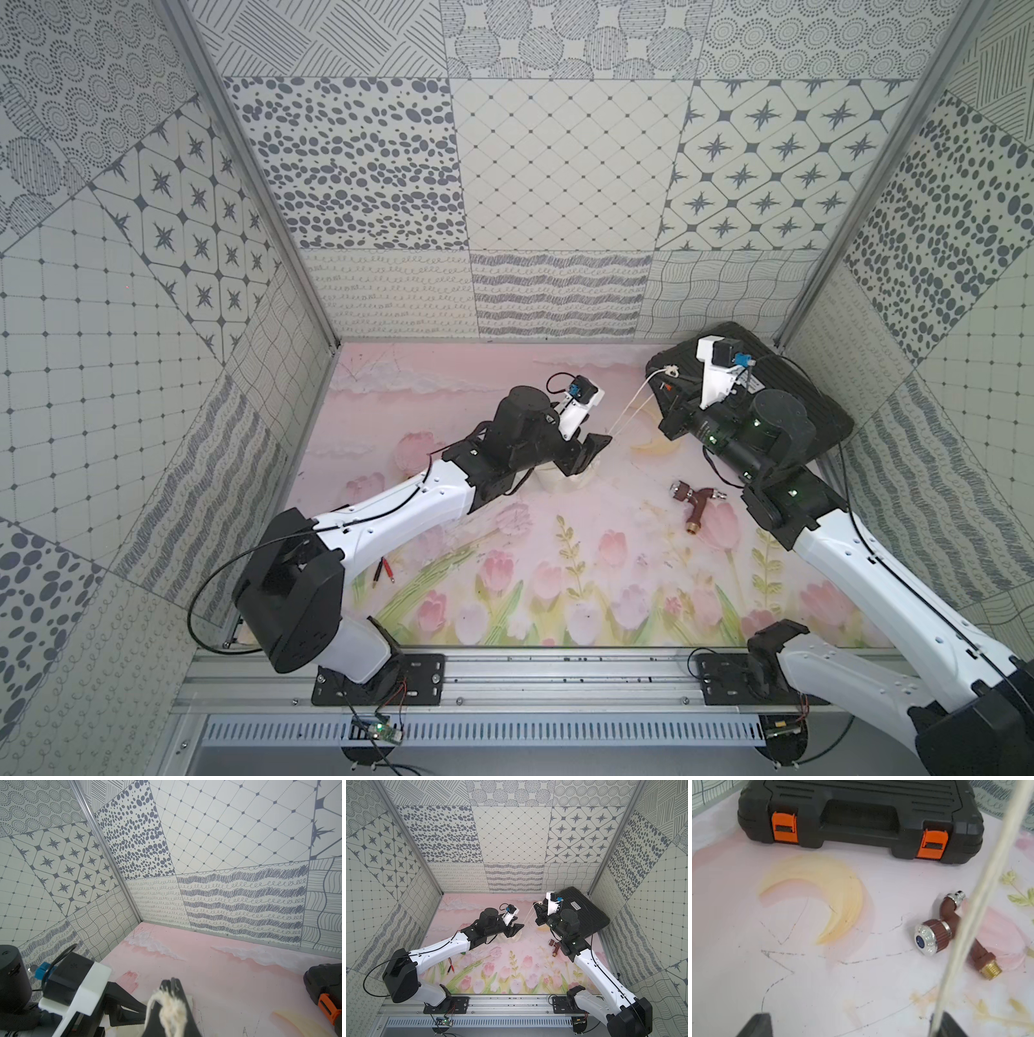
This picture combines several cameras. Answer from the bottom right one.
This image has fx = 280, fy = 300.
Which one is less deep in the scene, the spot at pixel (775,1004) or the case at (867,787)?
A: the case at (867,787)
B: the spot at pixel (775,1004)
B
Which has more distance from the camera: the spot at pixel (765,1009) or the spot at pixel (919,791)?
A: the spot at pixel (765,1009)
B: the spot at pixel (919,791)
B
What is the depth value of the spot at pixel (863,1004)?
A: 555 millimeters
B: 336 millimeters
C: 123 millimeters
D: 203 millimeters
B
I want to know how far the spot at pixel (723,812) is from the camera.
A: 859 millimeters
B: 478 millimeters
B
